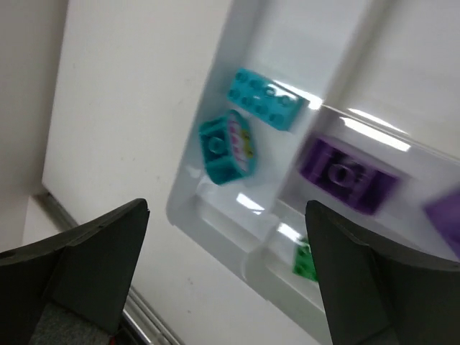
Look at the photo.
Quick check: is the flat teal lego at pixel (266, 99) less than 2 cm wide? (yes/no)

No.

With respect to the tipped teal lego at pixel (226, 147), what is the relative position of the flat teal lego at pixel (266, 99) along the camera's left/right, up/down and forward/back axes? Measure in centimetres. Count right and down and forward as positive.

+3.3, -4.1, -0.2

